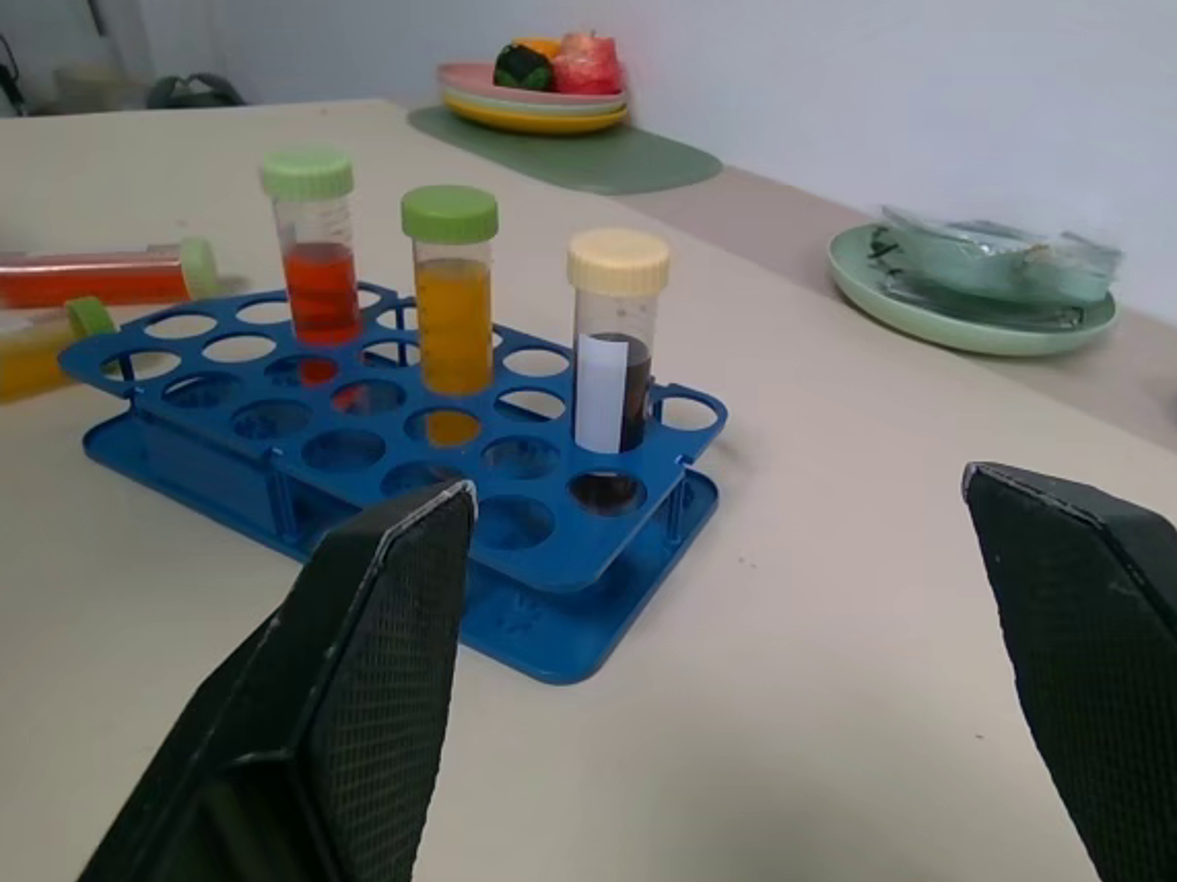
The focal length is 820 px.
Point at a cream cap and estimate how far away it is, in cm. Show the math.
Position in the image: (611, 262)
Endpoints: (567, 262), (668, 262)
Span in the image = 668 - 567 = 101 px
Real span: about 3.4 cm
Distance = focal length * real span / span in the image = 820 * 3.4 / 101 = 27.6 cm
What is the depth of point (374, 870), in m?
0.068
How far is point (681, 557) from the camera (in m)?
0.318
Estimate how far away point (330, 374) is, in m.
0.336
